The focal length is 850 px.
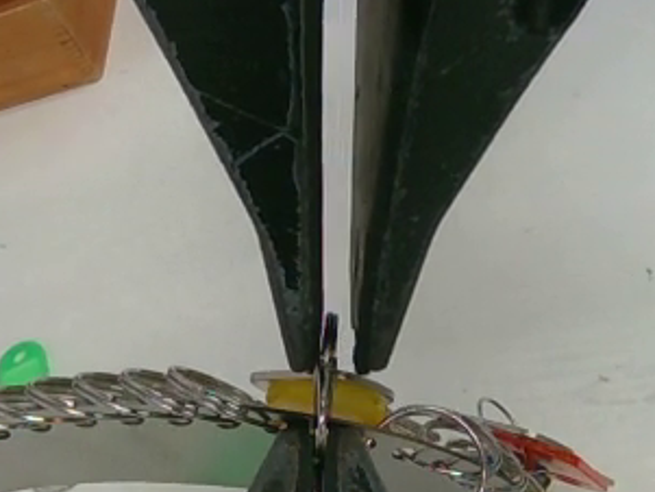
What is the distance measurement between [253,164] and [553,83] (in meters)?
0.252

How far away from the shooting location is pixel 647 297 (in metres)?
0.264

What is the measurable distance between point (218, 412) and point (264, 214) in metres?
0.050

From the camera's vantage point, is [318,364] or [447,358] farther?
[447,358]

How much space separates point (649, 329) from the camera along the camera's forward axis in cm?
25.7

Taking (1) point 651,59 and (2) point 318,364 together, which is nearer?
(2) point 318,364

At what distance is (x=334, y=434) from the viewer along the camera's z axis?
13.7 cm

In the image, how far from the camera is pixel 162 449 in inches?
5.83

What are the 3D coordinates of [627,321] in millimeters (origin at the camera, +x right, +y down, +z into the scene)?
(93, 23, 260)

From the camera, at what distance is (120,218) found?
361 millimetres

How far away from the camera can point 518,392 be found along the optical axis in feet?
0.845

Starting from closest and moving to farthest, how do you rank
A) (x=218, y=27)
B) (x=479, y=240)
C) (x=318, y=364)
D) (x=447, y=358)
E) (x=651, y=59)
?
(x=218, y=27) → (x=318, y=364) → (x=447, y=358) → (x=479, y=240) → (x=651, y=59)

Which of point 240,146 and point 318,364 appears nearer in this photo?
point 240,146

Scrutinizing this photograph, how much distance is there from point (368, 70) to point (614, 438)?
16.2 cm

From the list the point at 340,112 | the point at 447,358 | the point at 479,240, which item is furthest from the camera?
the point at 340,112

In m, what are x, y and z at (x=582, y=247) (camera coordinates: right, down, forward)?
(0.084, 0.001, 0.282)

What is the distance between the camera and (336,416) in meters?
0.143

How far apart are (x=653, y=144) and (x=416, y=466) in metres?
0.189

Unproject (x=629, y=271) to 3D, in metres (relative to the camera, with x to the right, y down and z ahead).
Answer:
(0.097, 0.008, 0.271)

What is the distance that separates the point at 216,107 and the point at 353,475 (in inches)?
2.10

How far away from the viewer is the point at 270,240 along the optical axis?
11.2cm

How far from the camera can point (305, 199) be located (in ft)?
0.350

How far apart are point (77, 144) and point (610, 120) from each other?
0.775ft
